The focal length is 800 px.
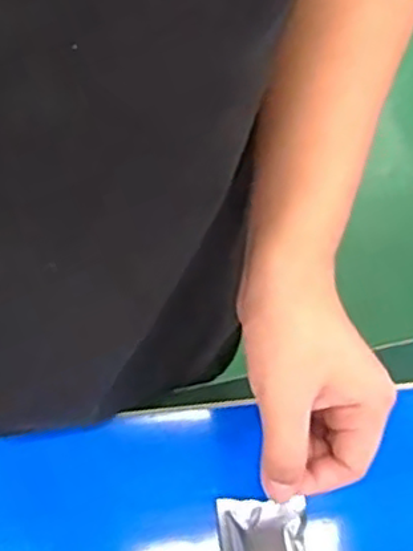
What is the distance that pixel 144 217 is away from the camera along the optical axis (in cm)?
33.5

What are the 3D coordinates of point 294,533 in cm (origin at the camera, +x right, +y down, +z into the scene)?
(5.4, 15.9, 48.9)

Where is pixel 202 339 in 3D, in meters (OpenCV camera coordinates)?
(-0.003, 0.044, 0.556)

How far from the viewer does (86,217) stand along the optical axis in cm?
32.1

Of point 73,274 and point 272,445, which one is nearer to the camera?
point 73,274

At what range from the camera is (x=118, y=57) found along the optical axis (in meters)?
0.252

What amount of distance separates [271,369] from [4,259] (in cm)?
15.8

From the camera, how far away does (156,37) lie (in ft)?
0.827

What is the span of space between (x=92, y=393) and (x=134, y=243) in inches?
4.87

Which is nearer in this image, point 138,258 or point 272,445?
point 138,258

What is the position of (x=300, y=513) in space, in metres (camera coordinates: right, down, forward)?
(0.059, 0.149, 0.500)

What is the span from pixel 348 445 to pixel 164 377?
16.3cm

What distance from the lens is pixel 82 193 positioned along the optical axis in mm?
307

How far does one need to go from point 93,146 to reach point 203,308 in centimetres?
25.5

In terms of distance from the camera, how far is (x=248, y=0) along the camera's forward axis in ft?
0.869

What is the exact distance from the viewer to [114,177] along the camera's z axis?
30.5 cm

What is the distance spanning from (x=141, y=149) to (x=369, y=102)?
0.528ft

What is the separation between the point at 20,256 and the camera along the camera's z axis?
12.88 inches

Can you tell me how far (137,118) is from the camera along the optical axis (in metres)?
0.282

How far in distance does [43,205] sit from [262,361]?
0.163m
